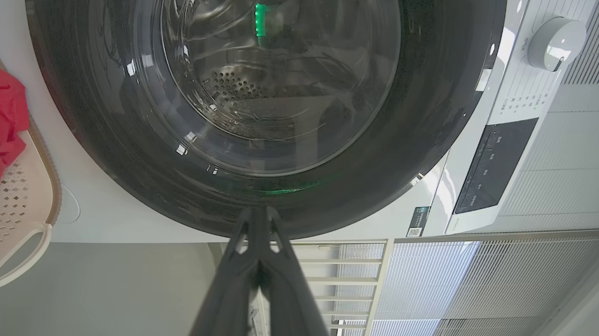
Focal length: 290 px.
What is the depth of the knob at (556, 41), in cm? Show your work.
True span ≈ 5.7 cm
Endpoints: (547, 70), (564, 17)
Span in pixels = √((564 - 547)² + (70 - 17)²) = 56 px
Distance = focal length × true span / span in pixels = 290 × 5.7 / 56 = 29.5 cm
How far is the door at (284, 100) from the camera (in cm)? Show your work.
True span ≈ 48.1 cm
Endpoints: (54, 100), (470, 100)
Span in pixels = 470 - 54 = 416 px
Distance = focal length × true span / span in pixels = 290 × 48.1 / 416 = 33.5 cm
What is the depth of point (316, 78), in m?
0.37
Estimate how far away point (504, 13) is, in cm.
25.6
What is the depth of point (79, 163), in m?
0.45
